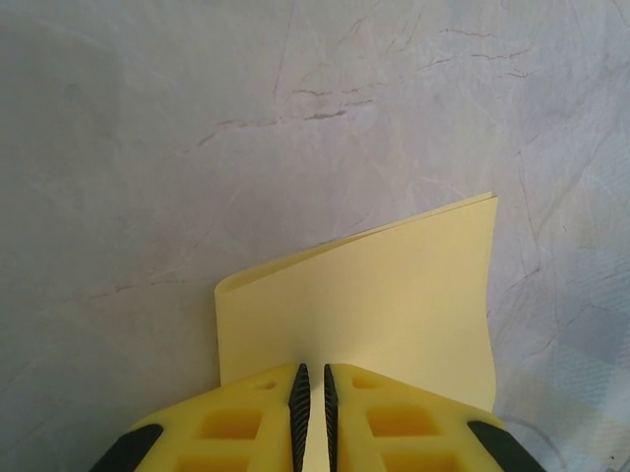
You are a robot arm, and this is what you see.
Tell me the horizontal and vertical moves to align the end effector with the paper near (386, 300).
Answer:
2.0 centimeters right, then 1.1 centimeters up
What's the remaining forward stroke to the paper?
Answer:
around 1.8 centimeters
